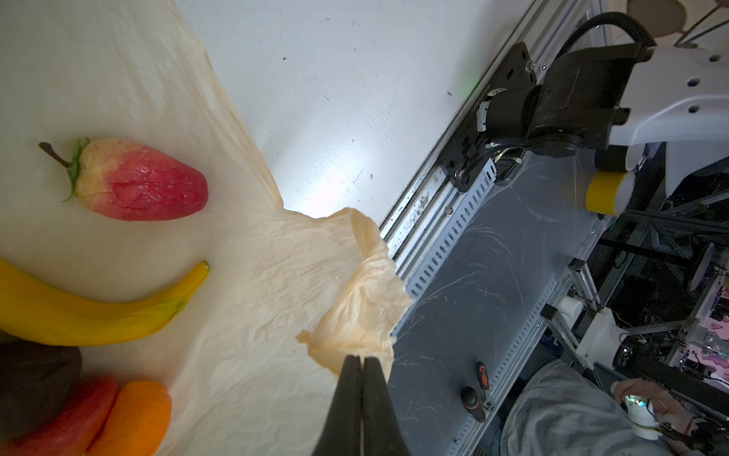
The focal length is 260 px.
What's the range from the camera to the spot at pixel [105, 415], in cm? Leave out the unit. 19.8
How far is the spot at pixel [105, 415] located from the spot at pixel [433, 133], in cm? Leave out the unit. 40.2
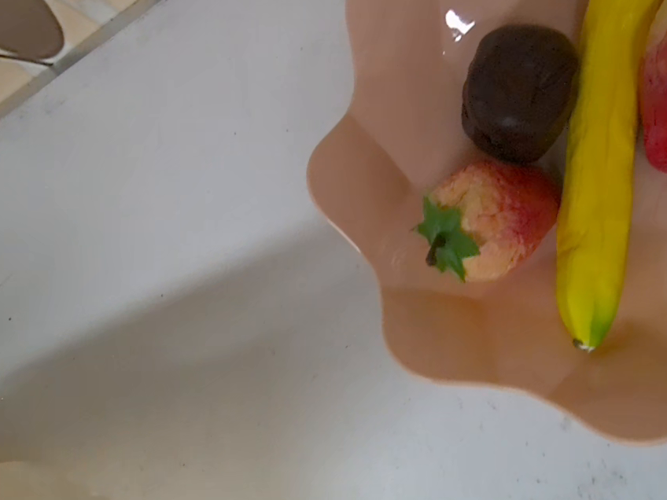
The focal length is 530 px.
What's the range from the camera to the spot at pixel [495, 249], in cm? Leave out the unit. 22.3
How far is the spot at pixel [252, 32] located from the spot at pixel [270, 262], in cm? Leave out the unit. 16.1
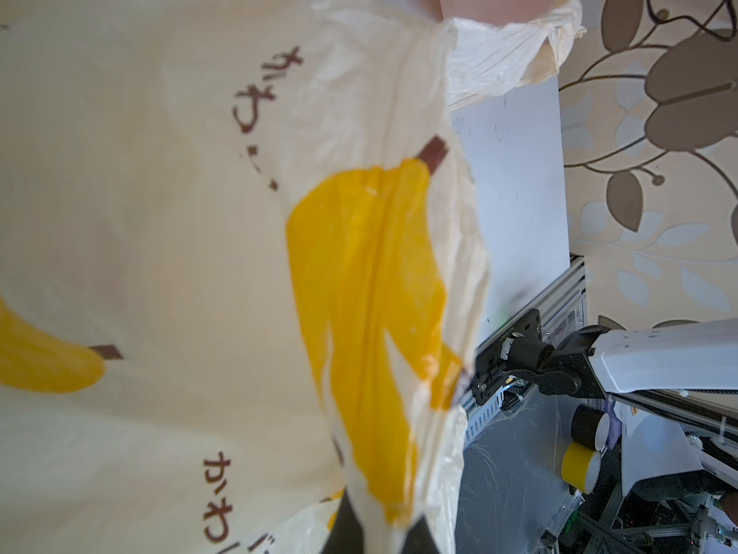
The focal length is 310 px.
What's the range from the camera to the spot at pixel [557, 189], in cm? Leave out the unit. 56.2
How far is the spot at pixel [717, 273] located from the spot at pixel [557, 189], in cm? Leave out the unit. 29.1
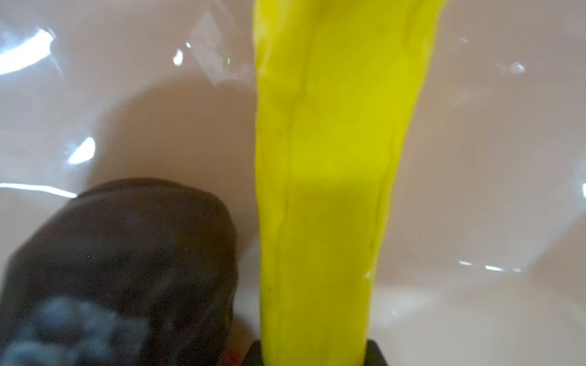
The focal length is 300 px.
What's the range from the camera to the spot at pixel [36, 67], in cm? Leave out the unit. 7.9
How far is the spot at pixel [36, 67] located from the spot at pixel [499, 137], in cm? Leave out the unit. 12.3
